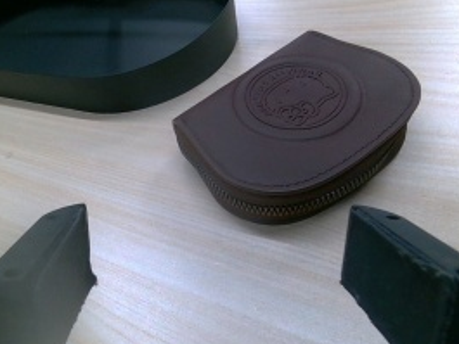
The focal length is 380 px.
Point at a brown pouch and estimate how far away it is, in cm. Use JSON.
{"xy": [290, 139], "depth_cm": 16.8}
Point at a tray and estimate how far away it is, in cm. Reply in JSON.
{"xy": [92, 54], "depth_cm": 31.1}
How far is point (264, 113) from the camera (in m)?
0.181
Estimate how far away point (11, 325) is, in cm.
6.7
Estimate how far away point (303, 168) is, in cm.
15.8
